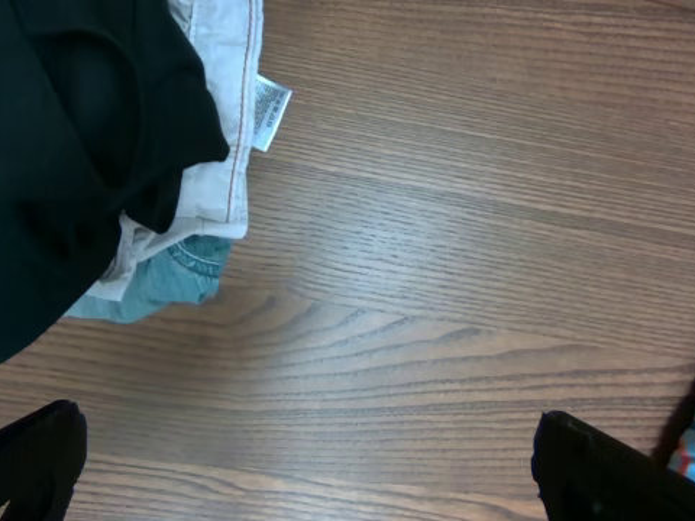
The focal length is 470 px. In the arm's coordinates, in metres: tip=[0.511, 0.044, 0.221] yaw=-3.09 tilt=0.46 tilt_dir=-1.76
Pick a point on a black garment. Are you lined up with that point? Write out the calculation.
Black garment: pixel (32, 115)
Where the gripper would land: (271, 308)
Offset right in the picture ≈ -0.089 m
Offset up in the picture ≈ 0.084 m
Picture right, in the arm's axes = (cos(yaw), sin(yaw)) = (cos(-3.09), sin(-3.09)) = (-0.999, -0.052)
Picture up, in the arm's axes = (-sin(yaw), cos(yaw)) = (0.052, -0.999)
Move = offset right * picture right + offset up * picture up = -0.089 * (-0.999, -0.052) + 0.084 * (0.052, -0.999) = (0.093, -0.079) m
Target = tip + move = (0.511, 0.044) + (0.093, -0.079) = (0.604, -0.035) m
Distance to move = sqrt(0.093^2 + (-0.079)^2) = 0.122 m
Lined up (within 0.02 m)? 0.122 >= 0.02, so no
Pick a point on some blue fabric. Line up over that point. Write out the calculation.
Blue fabric: pixel (177, 275)
Where the gripper would land: (271, 308)
Offset right in the picture ≈ -0.054 m
Offset up in the picture ≈ 0.025 m
Picture right, in the arm's axes = (cos(yaw), sin(yaw)) = (cos(-3.09), sin(-3.09)) = (-0.999, -0.052)
Picture up, in the arm's axes = (-sin(yaw), cos(yaw)) = (0.052, -0.999)
Move = offset right * picture right + offset up * picture up = -0.054 * (-0.999, -0.052) + 0.025 * (0.052, -0.999) = (0.055, -0.022) m
Target = tip + move = (0.511, 0.044) + (0.055, -0.022) = (0.566, 0.022) m
Distance to move = sqrt(0.055^2 + (-0.022)^2) = 0.059 m
Lined up before the move (within 0.02 m)? 0.059 >= 0.02, so no
